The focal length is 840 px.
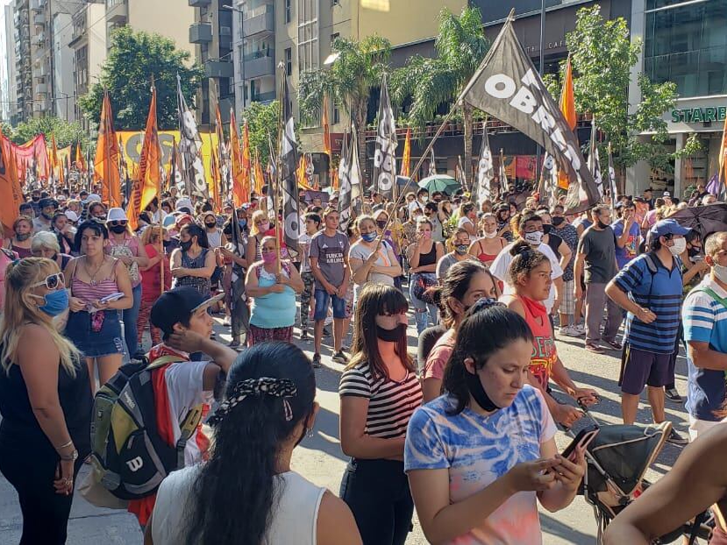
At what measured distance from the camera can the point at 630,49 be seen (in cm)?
2599

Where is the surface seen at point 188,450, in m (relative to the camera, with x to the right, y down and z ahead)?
(-0.68, 0.69, 3.34)

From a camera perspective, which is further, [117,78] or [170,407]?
[117,78]

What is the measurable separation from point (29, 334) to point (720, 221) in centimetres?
588

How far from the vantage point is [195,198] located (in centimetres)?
1915

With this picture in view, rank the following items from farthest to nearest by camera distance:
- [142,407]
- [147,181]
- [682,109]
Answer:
[682,109] > [147,181] > [142,407]

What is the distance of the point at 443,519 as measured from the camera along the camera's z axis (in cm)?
255

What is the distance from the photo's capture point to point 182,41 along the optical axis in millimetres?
80861

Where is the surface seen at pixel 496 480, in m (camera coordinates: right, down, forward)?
(0.39, 0.61, 2.46)

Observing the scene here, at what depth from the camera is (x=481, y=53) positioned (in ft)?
112

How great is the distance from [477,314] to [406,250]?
1216 centimetres

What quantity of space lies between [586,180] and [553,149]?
0.49 m

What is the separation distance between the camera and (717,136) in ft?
103

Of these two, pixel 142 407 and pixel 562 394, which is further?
pixel 562 394

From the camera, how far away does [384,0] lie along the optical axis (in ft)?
164

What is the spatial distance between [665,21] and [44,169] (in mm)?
25756

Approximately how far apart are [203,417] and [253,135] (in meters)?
41.0

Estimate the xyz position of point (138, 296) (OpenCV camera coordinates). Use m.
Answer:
(-2.34, 0.25, 9.00)

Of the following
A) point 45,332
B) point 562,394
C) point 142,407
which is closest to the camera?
point 142,407

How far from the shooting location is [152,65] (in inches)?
2345

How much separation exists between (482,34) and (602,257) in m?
26.0

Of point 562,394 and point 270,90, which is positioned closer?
point 562,394

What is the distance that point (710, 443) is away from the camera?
6.52ft
